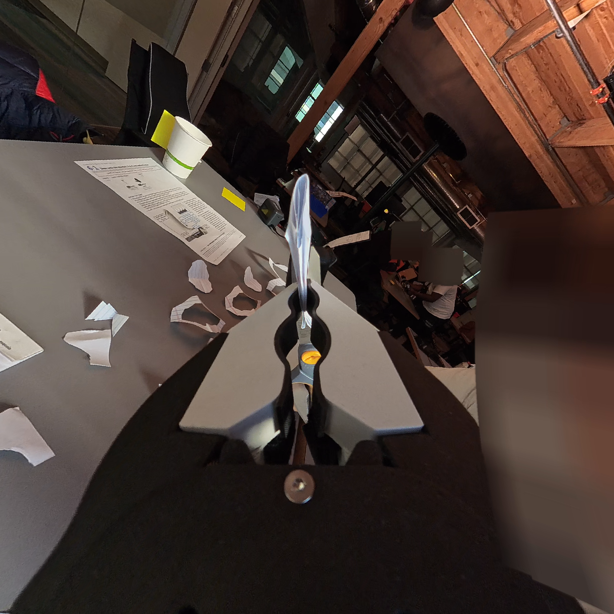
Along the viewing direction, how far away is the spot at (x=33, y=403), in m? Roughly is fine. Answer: 0.22
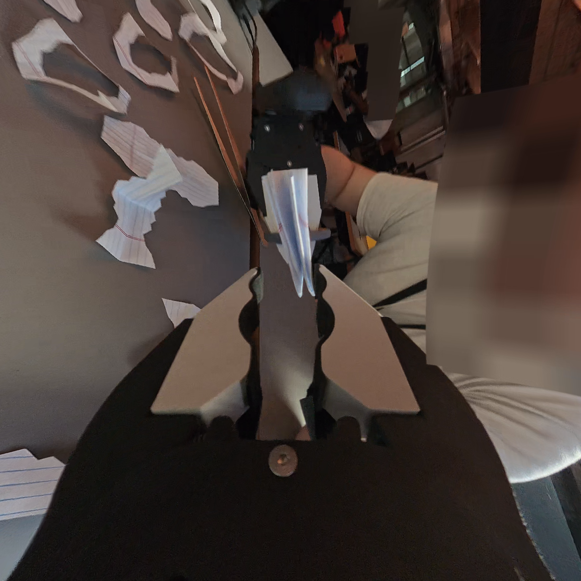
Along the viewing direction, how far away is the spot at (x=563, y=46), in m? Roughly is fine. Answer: 3.40
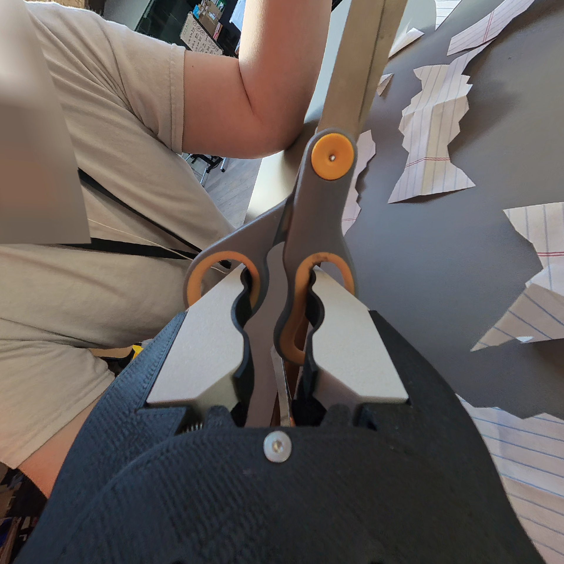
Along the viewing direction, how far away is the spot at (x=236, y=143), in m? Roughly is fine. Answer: 0.32
